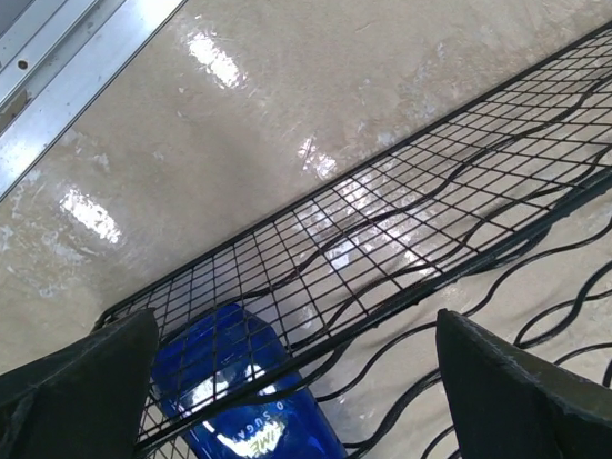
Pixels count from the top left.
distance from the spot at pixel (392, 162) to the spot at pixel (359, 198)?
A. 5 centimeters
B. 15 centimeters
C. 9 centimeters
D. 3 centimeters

D

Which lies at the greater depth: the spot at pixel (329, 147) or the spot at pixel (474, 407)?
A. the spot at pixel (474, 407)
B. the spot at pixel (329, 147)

B

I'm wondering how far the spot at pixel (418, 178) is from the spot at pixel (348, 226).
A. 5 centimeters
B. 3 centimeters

A

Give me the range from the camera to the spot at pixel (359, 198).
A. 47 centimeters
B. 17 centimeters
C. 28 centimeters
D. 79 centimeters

C

